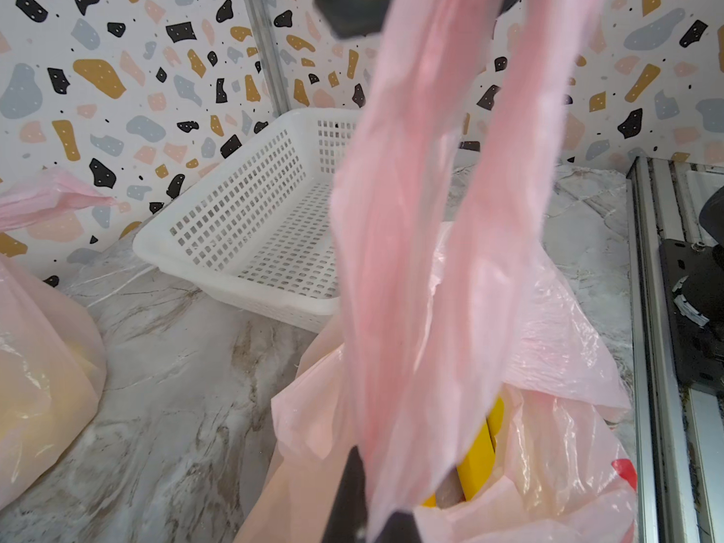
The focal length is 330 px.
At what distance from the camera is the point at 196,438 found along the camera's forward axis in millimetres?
314

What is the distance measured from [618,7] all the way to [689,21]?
0.092 m

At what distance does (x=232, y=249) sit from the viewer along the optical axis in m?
0.449

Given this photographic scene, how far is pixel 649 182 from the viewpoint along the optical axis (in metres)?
0.505

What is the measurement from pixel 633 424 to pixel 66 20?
77.2cm

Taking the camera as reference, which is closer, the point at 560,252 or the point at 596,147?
the point at 560,252

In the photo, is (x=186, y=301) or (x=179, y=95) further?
(x=179, y=95)

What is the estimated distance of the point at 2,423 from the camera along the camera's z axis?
10.06 inches

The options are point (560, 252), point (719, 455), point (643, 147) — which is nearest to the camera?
point (719, 455)

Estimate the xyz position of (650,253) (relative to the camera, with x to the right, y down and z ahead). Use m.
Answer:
(0.369, -0.022, 0.408)

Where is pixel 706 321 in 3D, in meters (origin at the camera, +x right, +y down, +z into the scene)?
(0.356, 0.048, 0.326)

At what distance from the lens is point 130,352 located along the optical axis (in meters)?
0.388

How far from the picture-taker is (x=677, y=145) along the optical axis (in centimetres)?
52.2

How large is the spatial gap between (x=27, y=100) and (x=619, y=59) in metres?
0.817

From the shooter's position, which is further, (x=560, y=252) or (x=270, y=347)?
(x=560, y=252)

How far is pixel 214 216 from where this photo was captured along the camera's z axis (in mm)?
427

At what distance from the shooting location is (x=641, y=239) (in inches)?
16.81

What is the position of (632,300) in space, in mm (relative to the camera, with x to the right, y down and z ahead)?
(313, 32, 370)

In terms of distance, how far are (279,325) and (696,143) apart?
69.0cm

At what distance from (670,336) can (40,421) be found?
58.0cm

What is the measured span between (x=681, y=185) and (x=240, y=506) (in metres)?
0.700

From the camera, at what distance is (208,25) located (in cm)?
60.3

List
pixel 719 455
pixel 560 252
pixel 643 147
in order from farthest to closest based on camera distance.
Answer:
pixel 643 147, pixel 560 252, pixel 719 455
